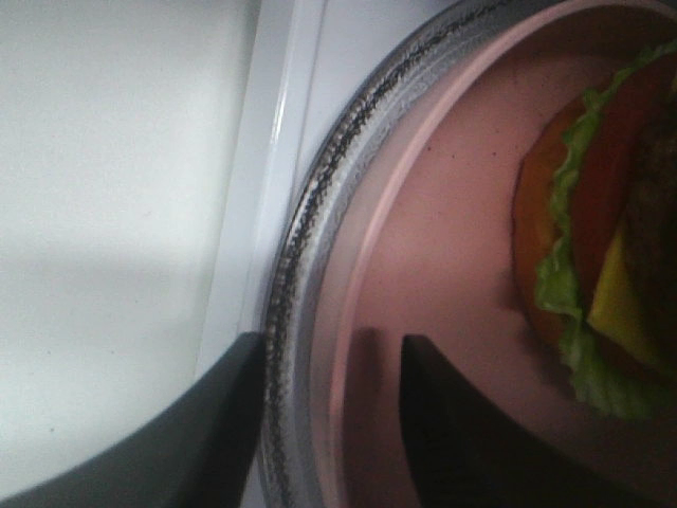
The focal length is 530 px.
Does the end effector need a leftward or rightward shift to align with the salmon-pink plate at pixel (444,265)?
right
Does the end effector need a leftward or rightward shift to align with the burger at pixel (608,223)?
right
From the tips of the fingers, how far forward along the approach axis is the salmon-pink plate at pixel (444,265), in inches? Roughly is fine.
2 inches
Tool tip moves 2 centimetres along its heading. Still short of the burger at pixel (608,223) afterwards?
yep
